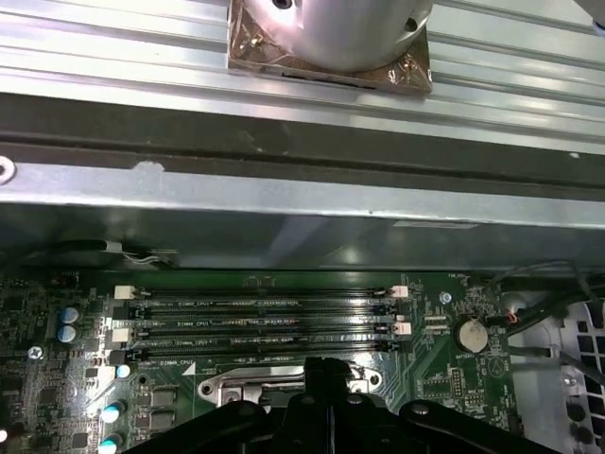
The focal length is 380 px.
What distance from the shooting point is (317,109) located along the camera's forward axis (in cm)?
27.8

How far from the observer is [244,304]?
0.209 metres

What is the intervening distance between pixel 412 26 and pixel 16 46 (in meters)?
0.267

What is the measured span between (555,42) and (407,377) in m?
0.346

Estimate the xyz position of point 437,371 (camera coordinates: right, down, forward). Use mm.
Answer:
(83, 85, 227)

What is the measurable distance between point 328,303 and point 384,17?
0.607ft

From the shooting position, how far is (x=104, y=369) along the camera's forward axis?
0.614ft

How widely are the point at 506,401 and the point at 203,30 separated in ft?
1.061

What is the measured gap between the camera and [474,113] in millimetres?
311

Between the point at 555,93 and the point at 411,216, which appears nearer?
the point at 411,216

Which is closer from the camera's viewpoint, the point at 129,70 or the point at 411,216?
the point at 411,216

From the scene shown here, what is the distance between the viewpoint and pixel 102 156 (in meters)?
0.065

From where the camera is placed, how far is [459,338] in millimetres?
229

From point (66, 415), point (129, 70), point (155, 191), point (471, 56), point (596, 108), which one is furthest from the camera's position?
point (596, 108)

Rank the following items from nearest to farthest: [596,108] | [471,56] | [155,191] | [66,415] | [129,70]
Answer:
[155,191]
[66,415]
[129,70]
[471,56]
[596,108]

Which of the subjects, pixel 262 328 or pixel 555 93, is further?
pixel 555 93

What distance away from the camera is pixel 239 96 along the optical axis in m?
0.266

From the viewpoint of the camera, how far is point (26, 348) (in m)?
0.182

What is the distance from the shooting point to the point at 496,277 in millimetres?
242

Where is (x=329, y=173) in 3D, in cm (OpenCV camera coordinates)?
(0.6, -1.1, 7.4)

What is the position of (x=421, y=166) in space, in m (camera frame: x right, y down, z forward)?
(0.025, -0.013, 0.077)

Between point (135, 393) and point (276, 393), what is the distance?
0.234ft

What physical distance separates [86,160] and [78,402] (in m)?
0.168
